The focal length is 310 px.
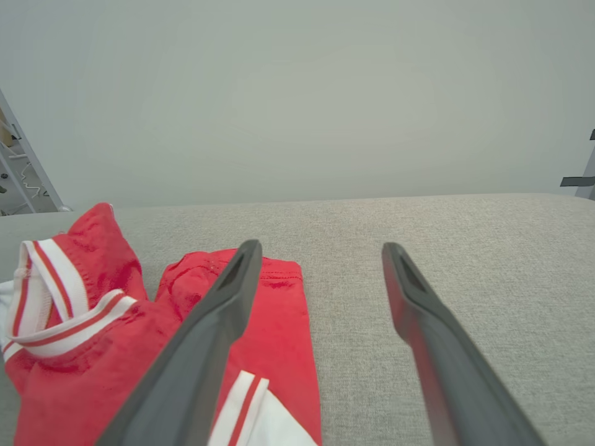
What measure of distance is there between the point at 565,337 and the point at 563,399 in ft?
0.168

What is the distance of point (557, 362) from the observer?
184 millimetres

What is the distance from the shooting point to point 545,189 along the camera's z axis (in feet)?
1.876

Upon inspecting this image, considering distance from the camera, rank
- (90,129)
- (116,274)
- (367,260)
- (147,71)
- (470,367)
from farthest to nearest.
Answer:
(90,129)
(147,71)
(367,260)
(116,274)
(470,367)

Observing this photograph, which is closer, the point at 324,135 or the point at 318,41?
the point at 318,41

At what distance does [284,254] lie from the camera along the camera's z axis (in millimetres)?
309

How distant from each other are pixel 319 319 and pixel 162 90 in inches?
21.96

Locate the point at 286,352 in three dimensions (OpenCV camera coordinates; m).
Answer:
(-0.007, 0.082, 0.194)

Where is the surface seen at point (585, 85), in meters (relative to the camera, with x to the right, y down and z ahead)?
(0.477, -0.229, 0.465)

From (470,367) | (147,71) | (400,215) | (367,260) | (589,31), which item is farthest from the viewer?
(147,71)

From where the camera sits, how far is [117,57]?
568 mm

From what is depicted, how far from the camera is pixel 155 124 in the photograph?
2.065 ft

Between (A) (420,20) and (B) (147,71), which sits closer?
(A) (420,20)

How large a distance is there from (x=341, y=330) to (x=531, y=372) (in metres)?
0.123

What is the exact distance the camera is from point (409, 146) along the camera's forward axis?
57.1 cm

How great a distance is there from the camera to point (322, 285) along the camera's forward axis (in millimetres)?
265

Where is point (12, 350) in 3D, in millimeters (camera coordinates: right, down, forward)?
(-164, 74, 175)

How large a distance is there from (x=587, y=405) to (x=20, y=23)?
3.045ft

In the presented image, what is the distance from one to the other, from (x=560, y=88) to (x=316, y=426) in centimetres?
62.8

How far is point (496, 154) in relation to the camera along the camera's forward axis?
55.2cm

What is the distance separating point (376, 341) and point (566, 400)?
0.373ft

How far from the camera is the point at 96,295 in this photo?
19.9cm

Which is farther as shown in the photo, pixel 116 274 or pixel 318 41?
pixel 318 41
